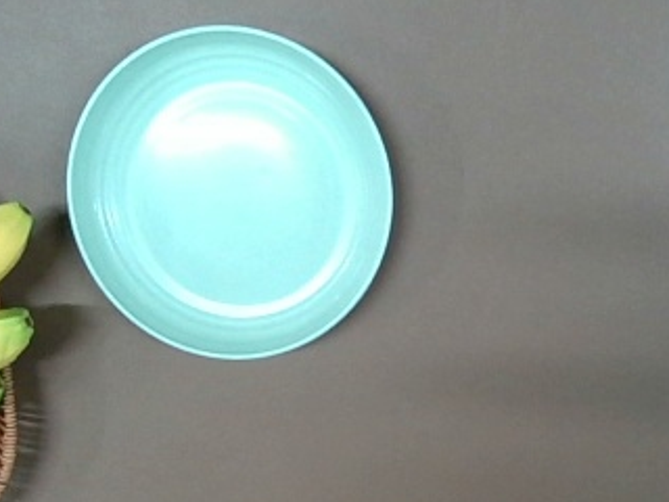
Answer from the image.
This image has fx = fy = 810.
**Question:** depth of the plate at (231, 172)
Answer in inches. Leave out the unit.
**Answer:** 20

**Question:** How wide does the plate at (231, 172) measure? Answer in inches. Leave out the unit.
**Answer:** 8

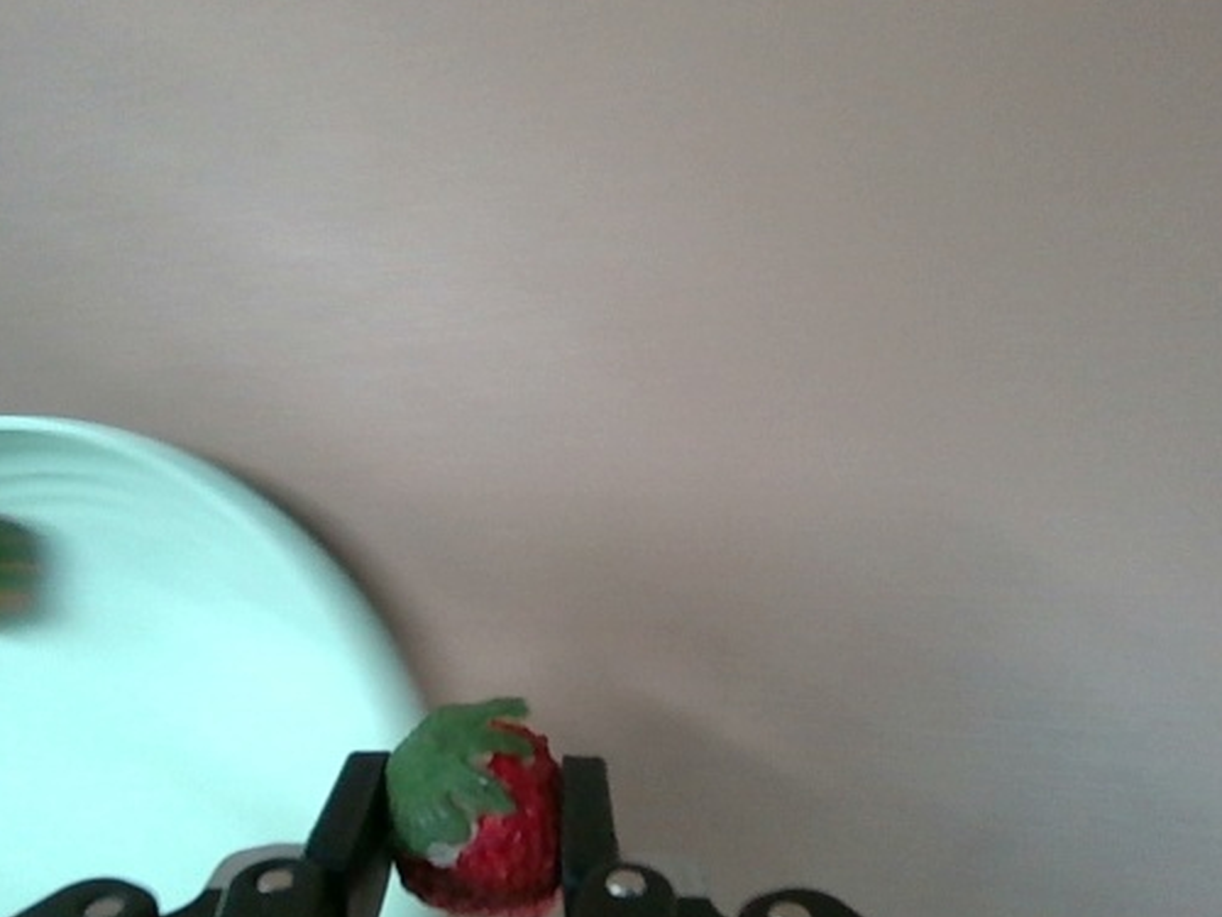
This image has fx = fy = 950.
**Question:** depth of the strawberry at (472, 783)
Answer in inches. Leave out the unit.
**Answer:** 5

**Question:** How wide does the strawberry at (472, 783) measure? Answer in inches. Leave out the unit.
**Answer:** 1

